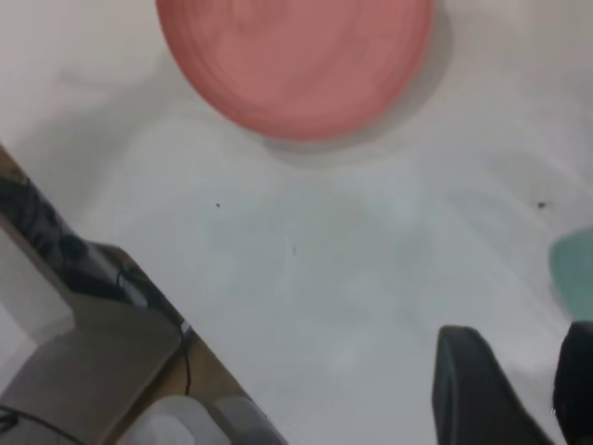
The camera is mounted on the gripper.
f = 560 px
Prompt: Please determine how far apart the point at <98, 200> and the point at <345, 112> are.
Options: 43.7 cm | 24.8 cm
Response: 24.8 cm

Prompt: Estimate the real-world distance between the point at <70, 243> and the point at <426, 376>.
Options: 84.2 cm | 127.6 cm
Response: 127.6 cm

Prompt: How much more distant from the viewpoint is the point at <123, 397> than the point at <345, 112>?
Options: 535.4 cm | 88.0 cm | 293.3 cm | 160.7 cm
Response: 88.0 cm

